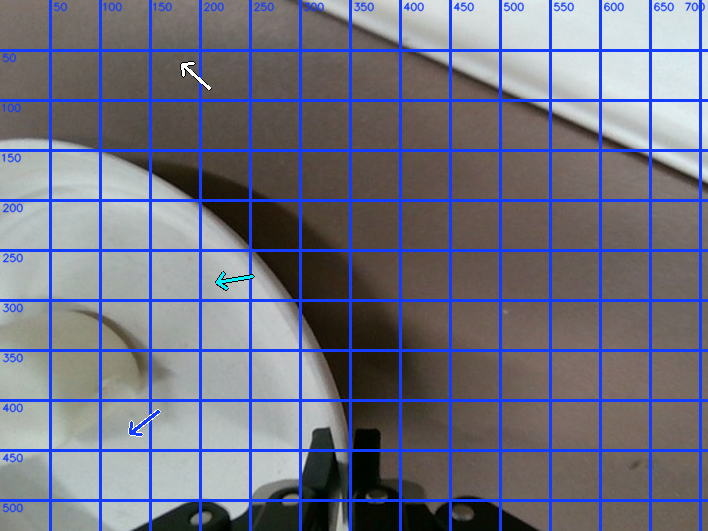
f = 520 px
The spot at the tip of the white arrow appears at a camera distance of 6.3 inches.
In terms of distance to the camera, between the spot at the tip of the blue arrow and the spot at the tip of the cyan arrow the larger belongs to the spot at the tip of the blue arrow.
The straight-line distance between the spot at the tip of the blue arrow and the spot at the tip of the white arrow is 5.3 inches.
